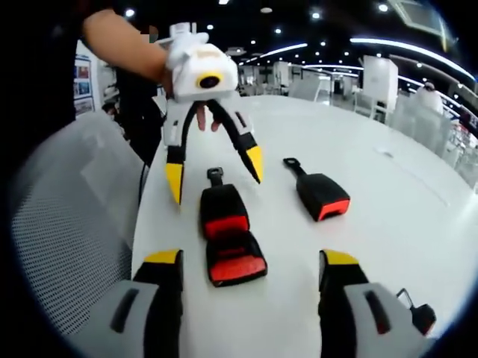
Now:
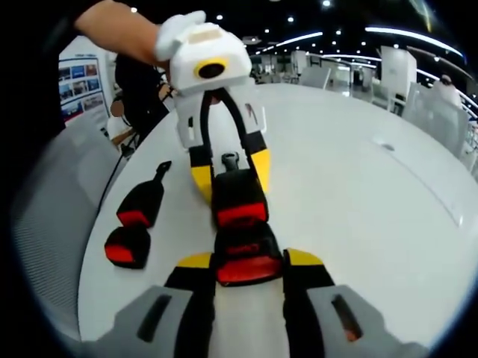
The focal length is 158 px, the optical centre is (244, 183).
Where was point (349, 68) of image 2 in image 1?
[329, 78]
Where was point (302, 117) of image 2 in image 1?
[315, 129]
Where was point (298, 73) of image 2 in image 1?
[281, 84]
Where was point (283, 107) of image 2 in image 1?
[293, 119]
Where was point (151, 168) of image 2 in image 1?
[193, 173]
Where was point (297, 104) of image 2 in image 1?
[302, 116]
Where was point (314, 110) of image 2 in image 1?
[320, 122]
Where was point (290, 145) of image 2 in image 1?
[323, 153]
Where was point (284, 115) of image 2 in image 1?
[299, 127]
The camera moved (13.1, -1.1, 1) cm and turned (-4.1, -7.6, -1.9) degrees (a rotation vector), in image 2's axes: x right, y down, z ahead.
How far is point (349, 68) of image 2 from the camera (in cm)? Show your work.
In image 1: (329, 78)
Lens distortion: too large to triangulate
Depth by eye ≈ 356.9 cm
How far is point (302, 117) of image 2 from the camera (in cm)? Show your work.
In image 1: (315, 129)
Lens distortion: too large to triangulate
Depth by eye ≈ 40.2 cm
